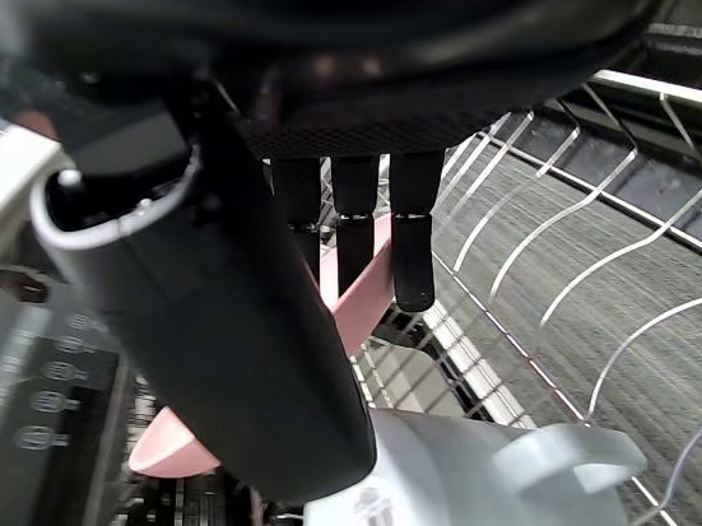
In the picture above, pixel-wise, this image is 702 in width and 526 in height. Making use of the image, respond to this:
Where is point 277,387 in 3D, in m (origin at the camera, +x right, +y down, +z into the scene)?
(-0.012, 0.020, 0.061)

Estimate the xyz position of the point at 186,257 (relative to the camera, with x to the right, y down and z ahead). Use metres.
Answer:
(-0.021, -0.001, 0.048)

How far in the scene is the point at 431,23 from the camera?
0.045 metres

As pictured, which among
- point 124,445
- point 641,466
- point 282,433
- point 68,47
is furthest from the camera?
point 124,445

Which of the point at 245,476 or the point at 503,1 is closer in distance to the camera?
the point at 503,1

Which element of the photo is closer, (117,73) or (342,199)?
(117,73)

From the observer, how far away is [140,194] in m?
0.050

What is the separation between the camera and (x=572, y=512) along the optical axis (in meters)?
0.135

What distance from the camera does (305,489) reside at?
74 mm

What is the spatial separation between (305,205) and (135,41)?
0.325 feet

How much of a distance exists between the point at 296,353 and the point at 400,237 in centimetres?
9.1

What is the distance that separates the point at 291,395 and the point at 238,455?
1.6cm

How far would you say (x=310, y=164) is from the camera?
0.429 feet

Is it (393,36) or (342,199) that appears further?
(342,199)

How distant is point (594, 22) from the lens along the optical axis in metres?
0.047

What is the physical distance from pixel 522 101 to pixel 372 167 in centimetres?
8.5

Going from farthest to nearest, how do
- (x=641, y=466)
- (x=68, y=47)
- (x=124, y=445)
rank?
(x=124, y=445) > (x=641, y=466) > (x=68, y=47)

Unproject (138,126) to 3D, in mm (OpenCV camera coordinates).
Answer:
(-26, -17, 46)

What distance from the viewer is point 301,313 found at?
61 millimetres

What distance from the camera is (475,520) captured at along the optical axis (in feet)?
0.388

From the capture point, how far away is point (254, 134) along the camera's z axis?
77mm
